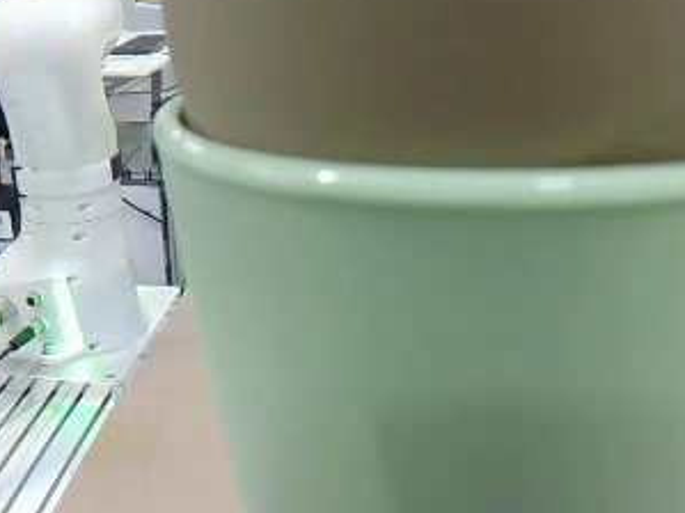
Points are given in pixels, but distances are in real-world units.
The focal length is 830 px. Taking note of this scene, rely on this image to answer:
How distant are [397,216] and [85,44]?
744mm

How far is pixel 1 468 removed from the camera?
681mm

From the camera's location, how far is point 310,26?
0.205 ft

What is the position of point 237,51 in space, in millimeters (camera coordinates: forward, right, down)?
(68, -9, -17)

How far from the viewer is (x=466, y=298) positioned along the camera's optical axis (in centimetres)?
6.3

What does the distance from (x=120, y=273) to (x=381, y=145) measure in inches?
33.32

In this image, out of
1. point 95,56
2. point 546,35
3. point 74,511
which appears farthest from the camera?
point 95,56

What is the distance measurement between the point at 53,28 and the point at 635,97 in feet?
2.391

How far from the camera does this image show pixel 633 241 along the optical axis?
59 mm

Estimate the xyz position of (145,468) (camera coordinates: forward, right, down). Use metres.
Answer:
(0.462, -0.117, 0.124)

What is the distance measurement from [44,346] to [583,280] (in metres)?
0.846

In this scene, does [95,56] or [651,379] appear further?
[95,56]

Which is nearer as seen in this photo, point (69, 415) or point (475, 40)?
point (475, 40)

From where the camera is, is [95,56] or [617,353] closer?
[617,353]

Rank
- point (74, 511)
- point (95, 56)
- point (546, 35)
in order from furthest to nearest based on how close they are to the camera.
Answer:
point (95, 56) → point (74, 511) → point (546, 35)

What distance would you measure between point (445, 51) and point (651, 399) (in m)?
0.034

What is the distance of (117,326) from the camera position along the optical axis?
0.864 metres

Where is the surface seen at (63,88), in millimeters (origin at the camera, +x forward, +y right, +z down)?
(739, -268, -155)

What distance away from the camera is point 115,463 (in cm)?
46.7

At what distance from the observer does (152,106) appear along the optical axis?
242.8 centimetres

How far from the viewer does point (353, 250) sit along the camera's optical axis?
0.214 ft

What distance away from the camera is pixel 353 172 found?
64 millimetres

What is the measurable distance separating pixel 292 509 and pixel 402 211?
0.039 meters
